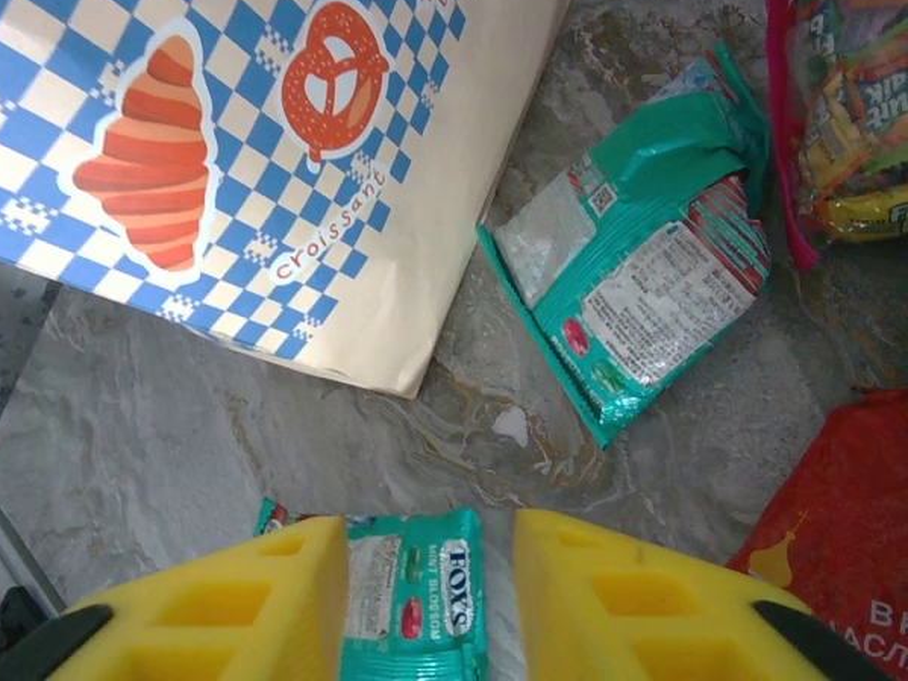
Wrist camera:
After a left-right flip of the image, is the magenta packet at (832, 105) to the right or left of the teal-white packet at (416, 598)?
Left.

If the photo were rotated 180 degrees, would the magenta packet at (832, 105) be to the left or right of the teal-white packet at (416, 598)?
Left.

